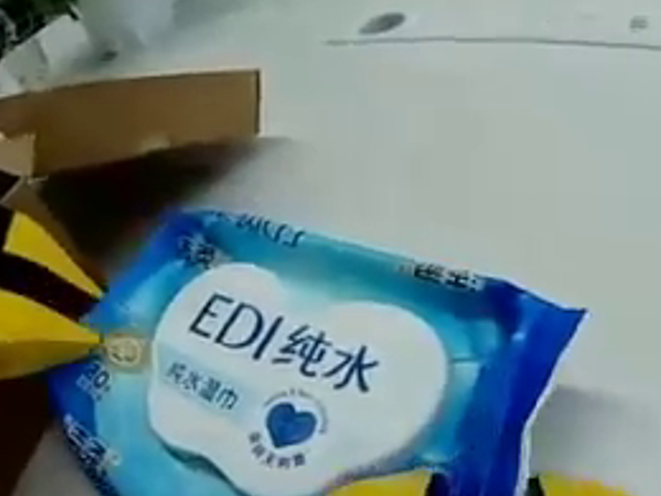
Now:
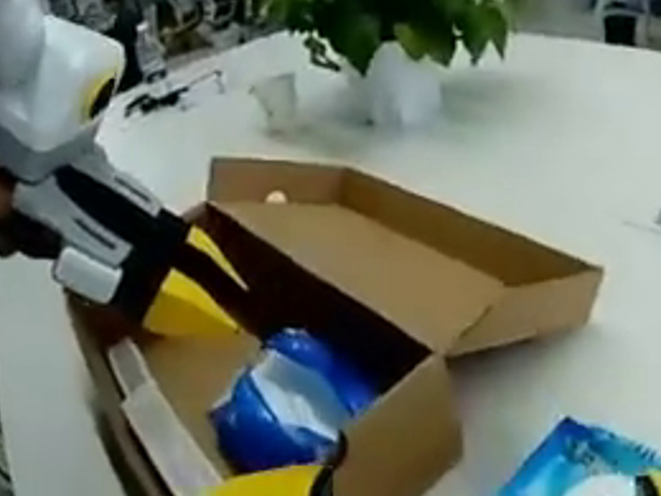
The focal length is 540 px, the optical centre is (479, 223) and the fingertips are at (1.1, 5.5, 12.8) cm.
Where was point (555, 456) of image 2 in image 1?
[168, 261]
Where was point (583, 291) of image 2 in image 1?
[242, 100]
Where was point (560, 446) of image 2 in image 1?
[172, 247]
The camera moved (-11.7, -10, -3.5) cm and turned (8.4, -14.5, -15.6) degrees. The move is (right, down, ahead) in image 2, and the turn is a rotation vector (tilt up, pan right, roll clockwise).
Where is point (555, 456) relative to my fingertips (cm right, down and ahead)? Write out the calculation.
Match in image 1: (168, 261)
Lens distortion: too large to triangulate
Estimated depth ≈ 25.2 cm
Right of the camera ≈ 3.8 cm
Down from the camera ≈ 11.7 cm
Offset = (right, down, depth) - fingertips = (3.8, 11.7, 25.2) - (1.1, 5.5, 12.8) = (2.7, 6.2, 12.4) cm
Between the fingers? no
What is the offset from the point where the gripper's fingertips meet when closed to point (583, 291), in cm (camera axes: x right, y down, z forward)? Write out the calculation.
Match in image 1: (242, 100)
Lens distortion: too large to triangulate
Estimated depth ≈ 34.6 cm
Right of the camera = (x - centre x) * depth / focal length = (583 - 479) * 34.6 / 540 = 6.7 cm
Down from the camera = (y - centre y) * depth / focal length = (291 - 223) * 34.6 / 540 = 4.4 cm
Offset = (right, down, depth) - fingertips = (6.7, 4.4, 34.6) - (1.1, 5.5, 12.8) = (5.6, -1.1, 21.8) cm
Between the fingers? no
